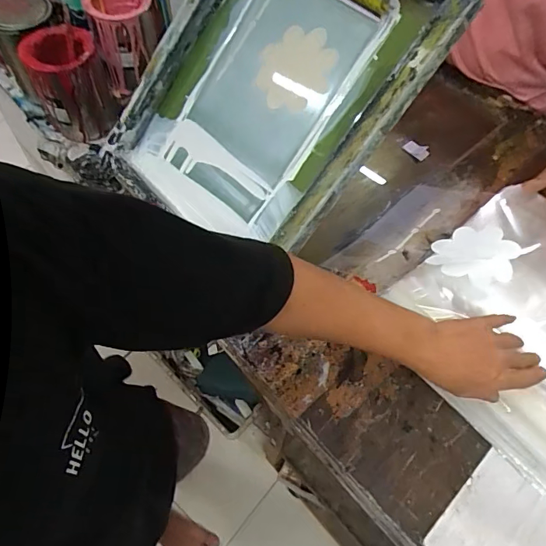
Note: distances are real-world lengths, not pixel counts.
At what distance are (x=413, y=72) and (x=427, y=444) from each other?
0.446 metres

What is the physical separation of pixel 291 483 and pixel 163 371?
45.3 centimetres

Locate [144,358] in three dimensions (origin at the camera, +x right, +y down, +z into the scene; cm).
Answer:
(-35.1, 23.3, 121.6)

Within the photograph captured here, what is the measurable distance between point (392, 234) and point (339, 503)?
20.12 inches

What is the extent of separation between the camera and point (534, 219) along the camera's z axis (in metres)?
0.634

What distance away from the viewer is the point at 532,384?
49.4cm

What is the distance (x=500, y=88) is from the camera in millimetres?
897

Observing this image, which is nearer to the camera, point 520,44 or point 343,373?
point 343,373

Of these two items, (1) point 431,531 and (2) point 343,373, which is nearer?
(1) point 431,531

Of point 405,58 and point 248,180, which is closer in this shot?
point 405,58

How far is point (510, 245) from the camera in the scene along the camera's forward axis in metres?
0.587

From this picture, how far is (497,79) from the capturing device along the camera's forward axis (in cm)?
88.3

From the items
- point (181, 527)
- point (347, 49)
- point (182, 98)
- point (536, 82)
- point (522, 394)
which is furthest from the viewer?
point (181, 527)

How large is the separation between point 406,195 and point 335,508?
0.590 metres

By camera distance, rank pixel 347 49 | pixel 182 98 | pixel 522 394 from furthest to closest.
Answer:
pixel 182 98 → pixel 347 49 → pixel 522 394

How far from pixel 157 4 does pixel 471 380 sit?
81.4 centimetres

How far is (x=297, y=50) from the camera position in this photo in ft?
2.049

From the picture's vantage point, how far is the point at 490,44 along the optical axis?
0.824 m

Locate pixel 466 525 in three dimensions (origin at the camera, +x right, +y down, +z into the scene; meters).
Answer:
(0.225, 0.293, 0.516)

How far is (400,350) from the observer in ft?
1.450

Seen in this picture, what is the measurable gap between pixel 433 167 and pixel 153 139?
19.28 inches

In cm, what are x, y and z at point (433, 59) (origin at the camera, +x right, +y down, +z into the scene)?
(17.9, -23.8, 49.7)

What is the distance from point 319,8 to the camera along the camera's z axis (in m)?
0.600
